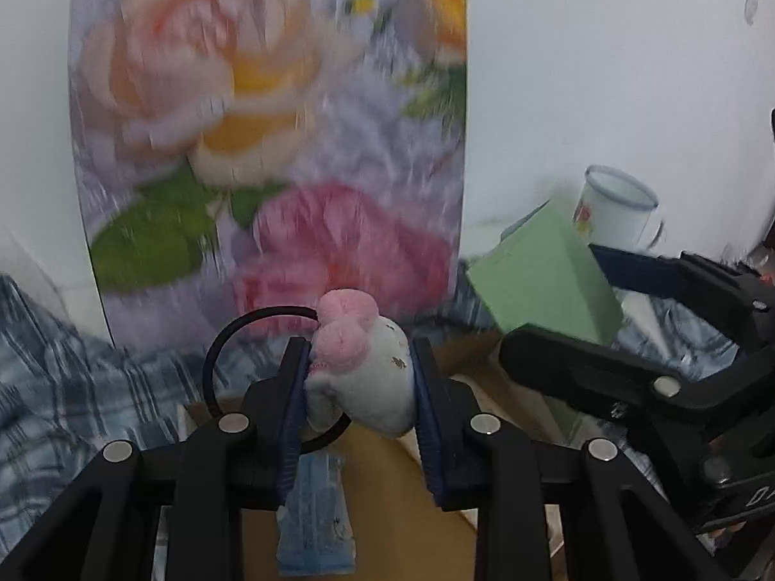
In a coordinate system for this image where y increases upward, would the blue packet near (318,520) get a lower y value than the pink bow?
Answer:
yes
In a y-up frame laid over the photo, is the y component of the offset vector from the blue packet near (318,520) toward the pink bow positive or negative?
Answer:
positive
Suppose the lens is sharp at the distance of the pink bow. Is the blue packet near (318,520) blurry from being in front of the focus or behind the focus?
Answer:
behind the focus
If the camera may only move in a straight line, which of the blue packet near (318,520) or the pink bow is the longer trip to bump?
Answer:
the blue packet
